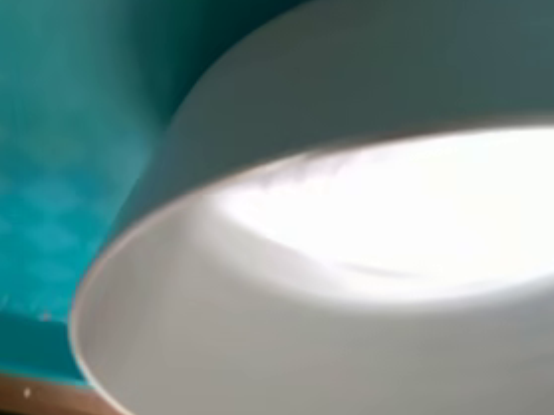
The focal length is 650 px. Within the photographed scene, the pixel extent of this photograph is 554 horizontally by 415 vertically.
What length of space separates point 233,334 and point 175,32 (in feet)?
0.224

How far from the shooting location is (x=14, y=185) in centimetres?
14.6

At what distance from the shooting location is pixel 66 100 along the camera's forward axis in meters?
0.126

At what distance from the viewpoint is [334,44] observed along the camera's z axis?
8.9cm

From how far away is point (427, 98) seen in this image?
0.242 ft

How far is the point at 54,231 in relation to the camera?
15.9cm

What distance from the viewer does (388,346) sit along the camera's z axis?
6.40 inches

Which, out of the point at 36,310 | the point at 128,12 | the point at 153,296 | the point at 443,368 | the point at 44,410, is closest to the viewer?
the point at 128,12

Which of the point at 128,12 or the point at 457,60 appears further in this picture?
the point at 128,12

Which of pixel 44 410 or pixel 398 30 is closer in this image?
pixel 398 30

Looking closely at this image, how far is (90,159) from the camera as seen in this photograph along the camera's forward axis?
139mm

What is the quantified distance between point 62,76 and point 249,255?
2.26 inches

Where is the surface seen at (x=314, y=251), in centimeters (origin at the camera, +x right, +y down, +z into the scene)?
(0.8, 1.0, 15.4)

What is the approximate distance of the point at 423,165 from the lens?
0.436 feet

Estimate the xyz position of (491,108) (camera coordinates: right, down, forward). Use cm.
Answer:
(2.1, -1.0, 7.0)

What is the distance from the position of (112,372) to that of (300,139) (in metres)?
0.066

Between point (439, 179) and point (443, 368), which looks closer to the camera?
point (439, 179)

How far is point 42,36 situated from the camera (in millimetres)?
114

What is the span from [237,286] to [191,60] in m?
0.054

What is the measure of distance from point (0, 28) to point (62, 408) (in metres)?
0.205

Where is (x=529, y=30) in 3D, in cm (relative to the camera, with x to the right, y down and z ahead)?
(2.8, -2.0, 8.3)

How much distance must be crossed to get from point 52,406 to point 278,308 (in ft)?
0.539

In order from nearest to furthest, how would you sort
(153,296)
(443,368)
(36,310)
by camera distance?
(153,296), (443,368), (36,310)
